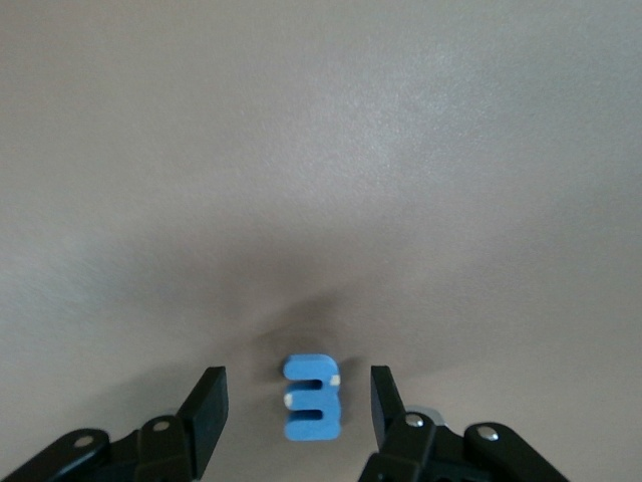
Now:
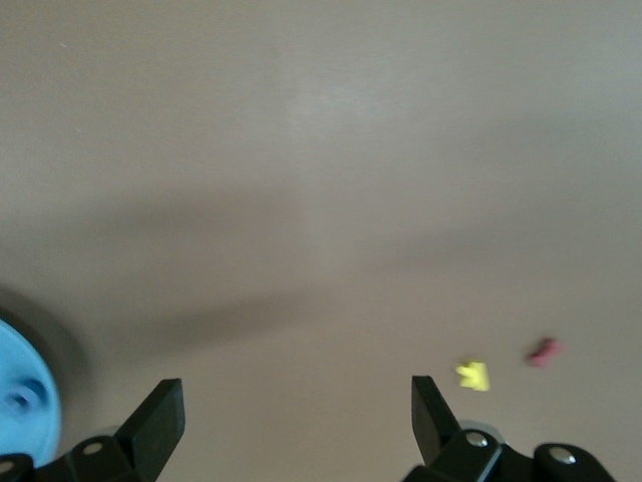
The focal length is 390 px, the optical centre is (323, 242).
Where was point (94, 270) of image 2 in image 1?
out of view
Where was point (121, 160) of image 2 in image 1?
out of view
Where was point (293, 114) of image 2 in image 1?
[167, 225]
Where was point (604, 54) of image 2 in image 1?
out of view
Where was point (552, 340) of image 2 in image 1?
out of view
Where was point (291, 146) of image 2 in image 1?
[178, 280]
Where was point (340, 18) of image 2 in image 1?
[208, 30]
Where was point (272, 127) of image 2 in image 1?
[135, 256]
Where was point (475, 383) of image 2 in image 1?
out of view
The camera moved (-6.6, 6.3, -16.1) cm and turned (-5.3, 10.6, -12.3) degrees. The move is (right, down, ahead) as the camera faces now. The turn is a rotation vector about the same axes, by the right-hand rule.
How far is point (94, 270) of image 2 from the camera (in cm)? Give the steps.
Match in image 1: out of view, so can't triangulate
Depth ≈ 30.7 cm
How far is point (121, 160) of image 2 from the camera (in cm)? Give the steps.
Match in image 1: out of view, so can't triangulate
Depth ≈ 29.4 cm
